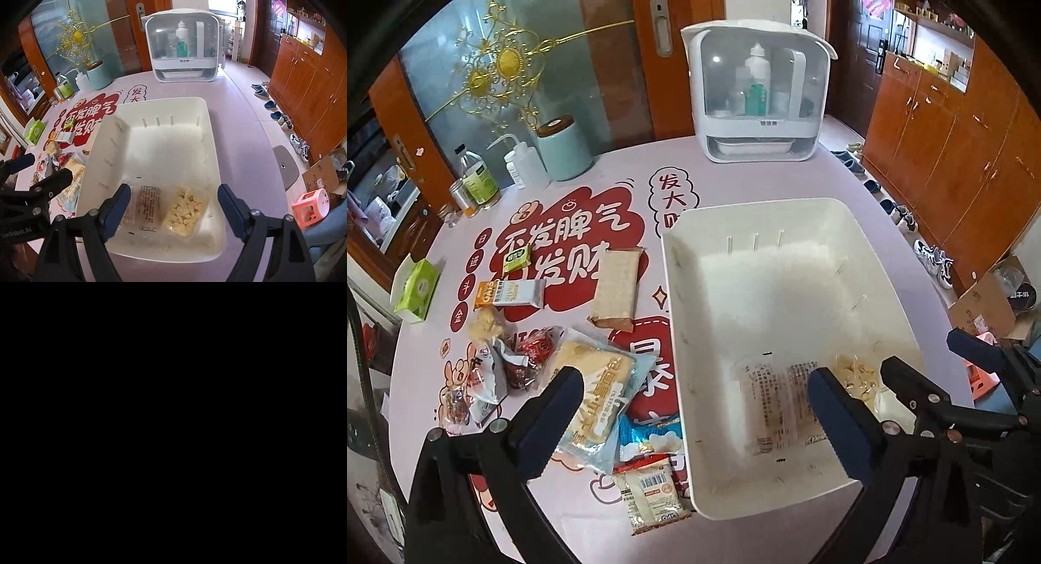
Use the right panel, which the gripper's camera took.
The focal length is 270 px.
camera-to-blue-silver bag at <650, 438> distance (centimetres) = 22.9
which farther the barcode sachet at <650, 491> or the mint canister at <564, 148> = mint canister
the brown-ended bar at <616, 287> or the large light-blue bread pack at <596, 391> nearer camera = large light-blue bread pack
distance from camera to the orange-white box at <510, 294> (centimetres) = 32.4
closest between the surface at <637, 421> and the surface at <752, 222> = surface at <637, 421>
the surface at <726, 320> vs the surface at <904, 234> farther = surface at <904, 234>
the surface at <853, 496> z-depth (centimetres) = 19.0
